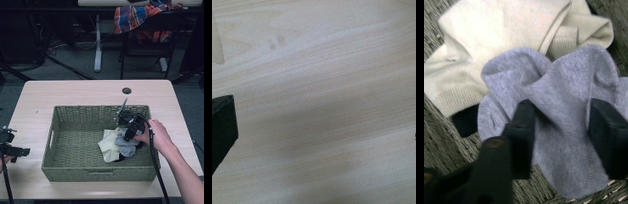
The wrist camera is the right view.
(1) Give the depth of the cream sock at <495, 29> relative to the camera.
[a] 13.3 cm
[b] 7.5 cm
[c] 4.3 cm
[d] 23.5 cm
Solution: a
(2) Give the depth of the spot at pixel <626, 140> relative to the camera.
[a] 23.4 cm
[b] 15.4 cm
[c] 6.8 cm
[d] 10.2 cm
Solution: c
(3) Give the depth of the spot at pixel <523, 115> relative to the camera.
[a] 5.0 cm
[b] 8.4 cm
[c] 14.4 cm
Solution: b
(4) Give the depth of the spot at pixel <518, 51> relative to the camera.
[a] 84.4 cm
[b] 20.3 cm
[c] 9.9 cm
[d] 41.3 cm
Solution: c
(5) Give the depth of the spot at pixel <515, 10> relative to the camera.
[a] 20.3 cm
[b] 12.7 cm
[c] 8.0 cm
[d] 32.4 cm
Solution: b
